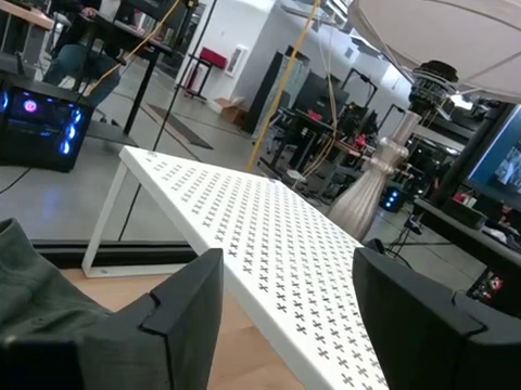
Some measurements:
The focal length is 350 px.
My fingers reach the white lampshade seen at (516, 43) once I move 8.2 inches to the right, 3.1 inches up and 8.8 inches forward.
The horizontal offset in the image from the tool tip to the white perforated platform seen at (236, 211) is 1.0 inches to the left.
Along the tool axis, the white perforated platform seen at (236, 211) sits beyond the tool tip by 6.6 inches.
